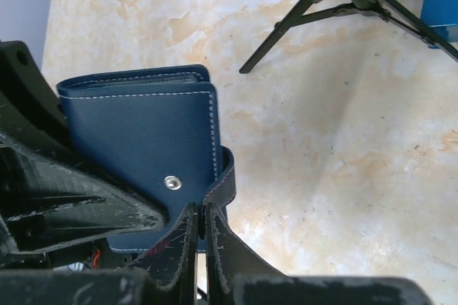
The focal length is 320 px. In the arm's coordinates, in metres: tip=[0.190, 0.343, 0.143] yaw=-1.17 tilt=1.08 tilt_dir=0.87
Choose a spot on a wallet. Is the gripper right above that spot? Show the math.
Wallet: pixel (141, 113)
Where the gripper would land: (313, 197)
Error right in the image ≈ -0.017 m
Error up in the image ≈ 0.043 m
Image right, in the arm's axes = (cos(yaw), sin(yaw)) = (cos(-1.17), sin(-1.17)) = (0.390, -0.921)
Image up, in the arm's axes = (-sin(yaw), cos(yaw)) = (0.921, 0.390)
Move = error right × image right + error up × image up = -0.017 × (0.390, -0.921) + 0.043 × (0.921, 0.390) = (0.033, 0.032) m
Target = tip + move = (0.190, 0.343) + (0.033, 0.032) = (0.223, 0.375) m
Distance to move = √(0.033² + 0.032²) = 0.046 m
Lined up (within 0.02 m)? 0.046 ≥ 0.02, so no
